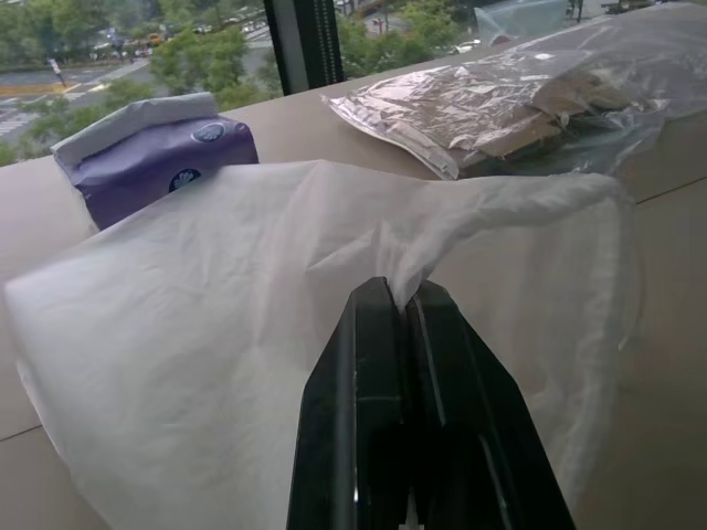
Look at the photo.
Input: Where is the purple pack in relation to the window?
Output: The purple pack is on the pale surface next to the window.
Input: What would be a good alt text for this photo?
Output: A black gripper holds a thin white bag-like sheet on a pale surface beside a window, with a purple pack and clear plastic packaging behind it.
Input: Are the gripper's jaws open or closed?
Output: Closed on white material
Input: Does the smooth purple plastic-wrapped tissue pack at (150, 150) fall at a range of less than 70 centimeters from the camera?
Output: Yes.
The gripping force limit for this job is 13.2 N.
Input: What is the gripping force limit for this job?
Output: The gripping force limit is 13.2 N.
